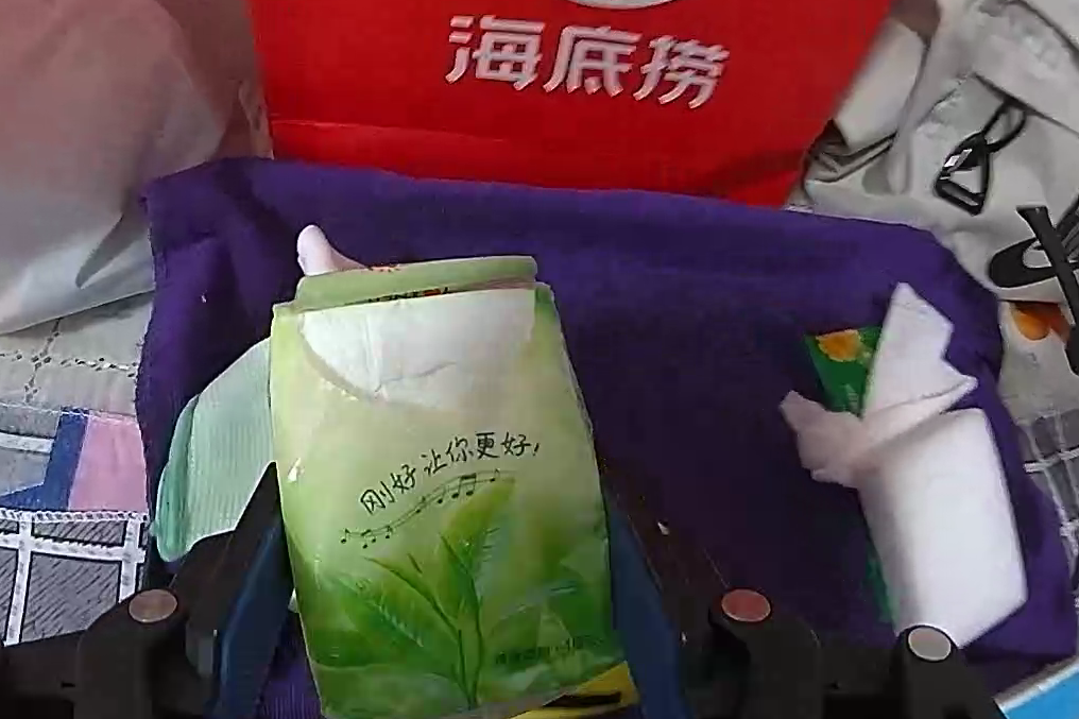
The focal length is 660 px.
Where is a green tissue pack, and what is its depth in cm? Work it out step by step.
Location: (441, 491)
Endpoints: (282, 517), (598, 465)
Span in pixels = sqrt((598 - 282)^2 + (517 - 465)^2) = 320 px
Actual span: about 5.4 cm
Distance from the camera = focal length * actual span / span in pixels = 660 * 5.4 / 320 = 11.1 cm
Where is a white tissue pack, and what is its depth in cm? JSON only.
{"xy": [938, 523], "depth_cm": 15.9}
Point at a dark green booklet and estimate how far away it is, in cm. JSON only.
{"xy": [842, 380], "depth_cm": 23.4}
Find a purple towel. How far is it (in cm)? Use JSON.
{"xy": [681, 276], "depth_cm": 26.2}
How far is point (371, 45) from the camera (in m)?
0.202
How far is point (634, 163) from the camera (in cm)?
24.3
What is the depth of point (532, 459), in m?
0.107
